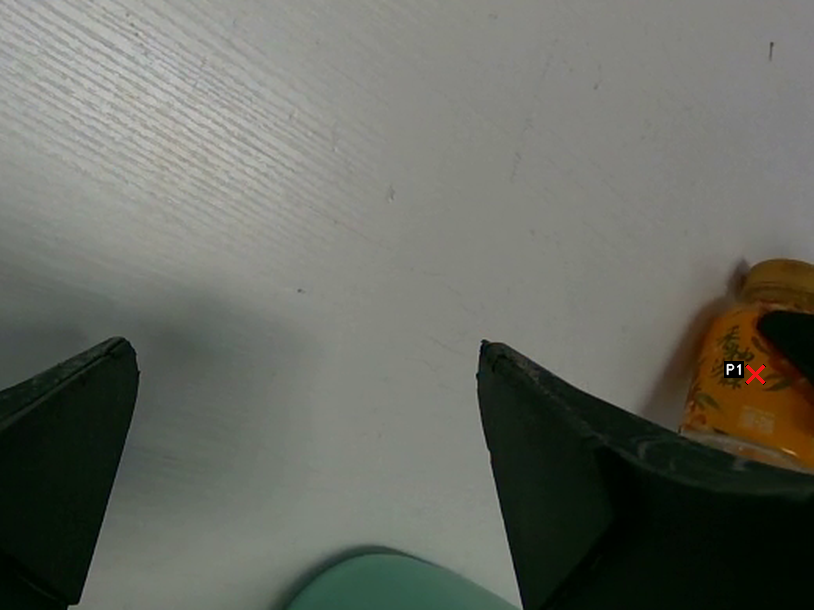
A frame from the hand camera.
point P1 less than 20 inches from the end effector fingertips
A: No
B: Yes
B
